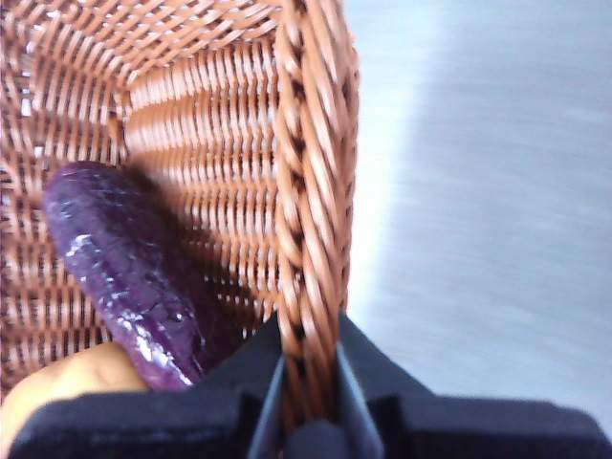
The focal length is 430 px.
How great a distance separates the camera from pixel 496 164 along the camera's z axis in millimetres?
393

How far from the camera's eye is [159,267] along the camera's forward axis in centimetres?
16.9

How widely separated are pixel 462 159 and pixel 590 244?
13.0cm

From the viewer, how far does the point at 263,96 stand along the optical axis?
0.186m

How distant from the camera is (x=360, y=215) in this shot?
0.444 metres

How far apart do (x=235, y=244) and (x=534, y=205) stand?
287mm

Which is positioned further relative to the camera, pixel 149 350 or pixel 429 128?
pixel 429 128

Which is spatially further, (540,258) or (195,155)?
(540,258)

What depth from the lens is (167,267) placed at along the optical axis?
171mm

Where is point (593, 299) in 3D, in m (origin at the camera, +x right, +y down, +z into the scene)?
(0.212, 0.055, 0.329)

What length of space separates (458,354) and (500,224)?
118 mm

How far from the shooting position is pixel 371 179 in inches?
17.74

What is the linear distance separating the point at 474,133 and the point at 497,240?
108 mm

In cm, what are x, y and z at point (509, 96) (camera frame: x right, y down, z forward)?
(18.3, -12.4, 40.7)

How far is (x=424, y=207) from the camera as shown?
414 mm

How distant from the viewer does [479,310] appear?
0.364 m

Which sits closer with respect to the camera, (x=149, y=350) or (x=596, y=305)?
(x=149, y=350)
